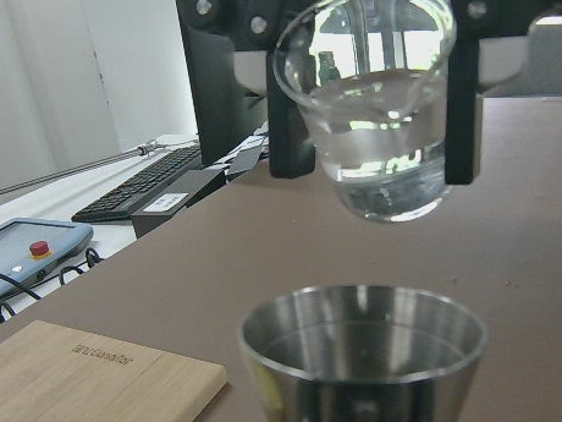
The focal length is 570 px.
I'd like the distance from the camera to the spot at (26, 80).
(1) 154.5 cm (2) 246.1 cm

2

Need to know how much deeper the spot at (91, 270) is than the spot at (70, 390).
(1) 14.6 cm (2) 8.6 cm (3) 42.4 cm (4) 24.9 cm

4

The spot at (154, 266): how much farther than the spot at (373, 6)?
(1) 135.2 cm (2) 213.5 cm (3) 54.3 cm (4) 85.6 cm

3

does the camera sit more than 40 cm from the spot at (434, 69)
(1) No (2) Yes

1

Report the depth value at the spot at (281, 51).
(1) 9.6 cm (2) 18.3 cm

2

